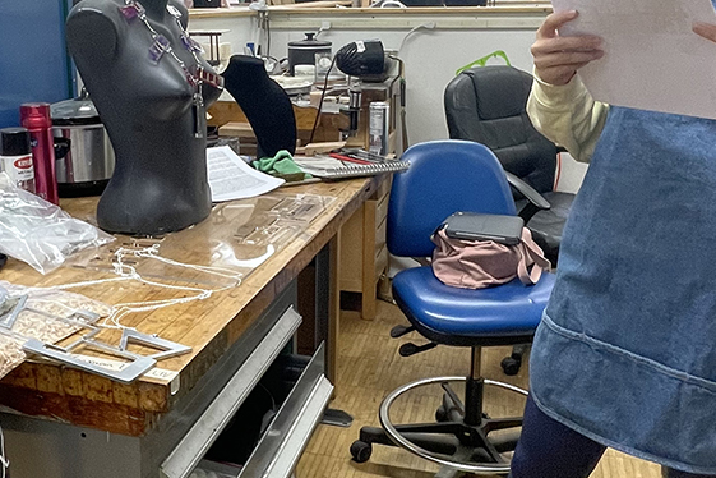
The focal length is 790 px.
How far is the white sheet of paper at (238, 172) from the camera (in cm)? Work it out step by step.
Endpoints: (207, 180), (283, 181)
Actual size ≈ 14.5 cm
Size in pixels = √((283 − 207)² + (181 − 180)²) = 76 px
Distance = focal length × actual size / size in pixels = 790 × 14.5 / 76 = 150.7 cm
